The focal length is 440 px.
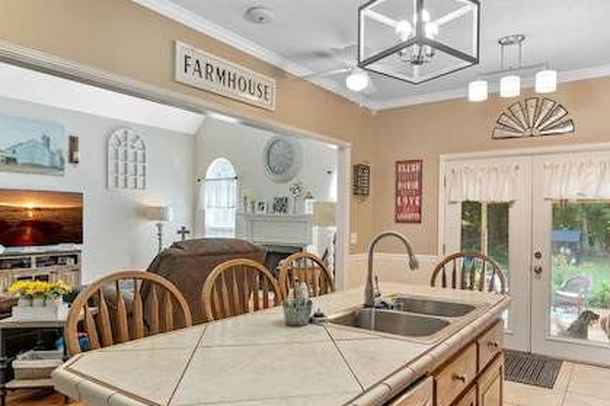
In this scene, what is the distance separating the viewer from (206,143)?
902 centimetres

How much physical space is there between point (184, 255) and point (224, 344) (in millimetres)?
2072

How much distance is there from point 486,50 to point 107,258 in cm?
674

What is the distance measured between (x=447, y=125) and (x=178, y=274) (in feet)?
9.91

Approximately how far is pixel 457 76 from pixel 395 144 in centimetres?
110

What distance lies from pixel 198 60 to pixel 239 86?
0.36m

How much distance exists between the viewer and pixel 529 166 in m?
4.00

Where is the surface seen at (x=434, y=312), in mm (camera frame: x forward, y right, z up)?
(2270, 697, -584)

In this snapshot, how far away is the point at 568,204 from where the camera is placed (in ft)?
12.5

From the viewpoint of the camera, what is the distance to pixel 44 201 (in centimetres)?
704

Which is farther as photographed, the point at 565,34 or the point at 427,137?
the point at 427,137

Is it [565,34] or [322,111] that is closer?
[565,34]

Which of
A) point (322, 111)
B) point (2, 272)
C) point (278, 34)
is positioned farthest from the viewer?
point (2, 272)

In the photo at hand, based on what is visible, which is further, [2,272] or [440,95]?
[2,272]

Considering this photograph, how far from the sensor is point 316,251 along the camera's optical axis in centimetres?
705

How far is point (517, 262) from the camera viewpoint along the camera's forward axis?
4.03 metres

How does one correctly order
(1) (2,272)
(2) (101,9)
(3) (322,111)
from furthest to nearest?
(1) (2,272) → (3) (322,111) → (2) (101,9)

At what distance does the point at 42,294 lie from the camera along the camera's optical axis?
11.5 feet

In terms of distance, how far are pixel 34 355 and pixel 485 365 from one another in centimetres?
322

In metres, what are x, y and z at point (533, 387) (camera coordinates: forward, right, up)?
(3.21, 1.79, -1.45)

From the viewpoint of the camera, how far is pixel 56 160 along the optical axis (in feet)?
23.7

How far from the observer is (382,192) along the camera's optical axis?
5.01 metres

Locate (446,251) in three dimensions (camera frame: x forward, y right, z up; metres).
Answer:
(4.49, 1.50, -0.51)
